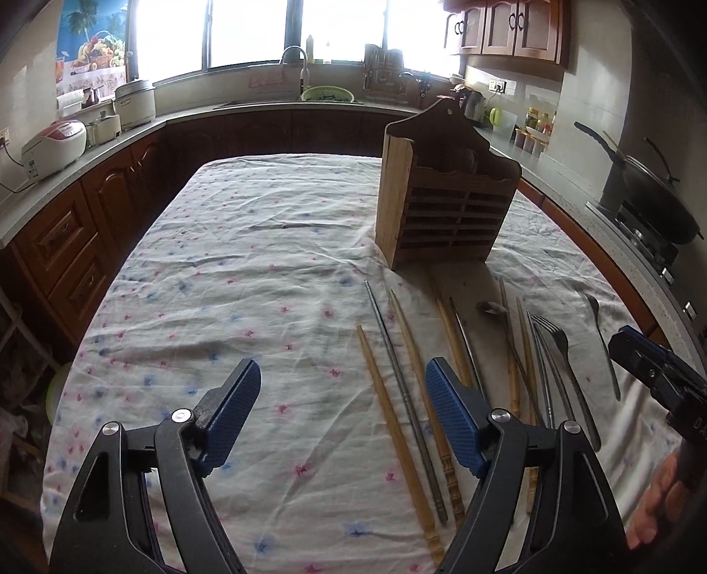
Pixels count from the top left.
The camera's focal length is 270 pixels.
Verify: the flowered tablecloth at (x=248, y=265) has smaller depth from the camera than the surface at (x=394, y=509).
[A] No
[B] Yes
A

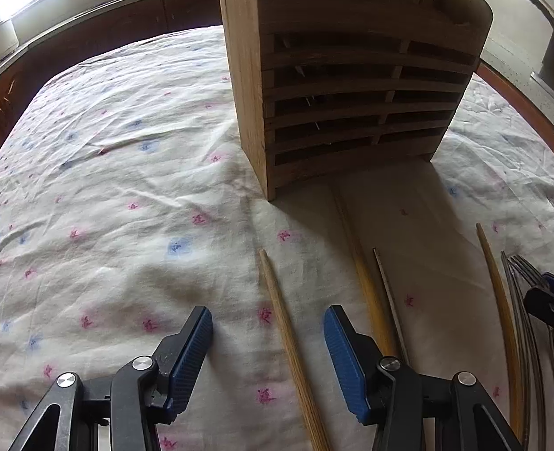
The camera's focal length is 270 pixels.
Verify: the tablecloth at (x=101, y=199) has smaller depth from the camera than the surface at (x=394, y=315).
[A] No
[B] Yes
A

